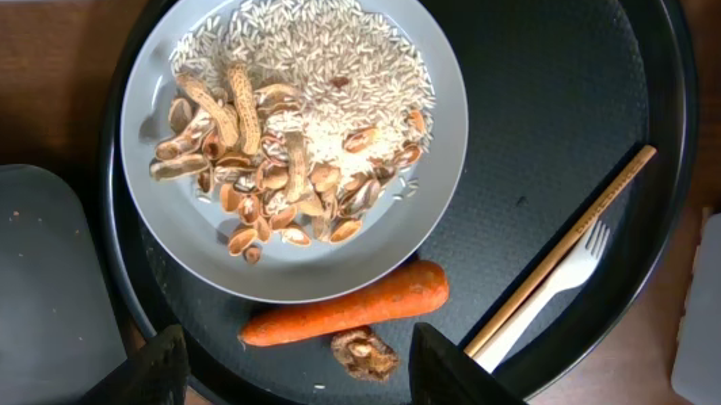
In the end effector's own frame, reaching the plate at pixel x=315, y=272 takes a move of 0.9 cm to the right, 9.1 cm down and 15.0 cm forward.
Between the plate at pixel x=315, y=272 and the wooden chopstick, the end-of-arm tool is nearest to the plate.
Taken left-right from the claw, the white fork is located 18.8 cm to the right.
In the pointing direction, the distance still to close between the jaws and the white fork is 17.6 cm.
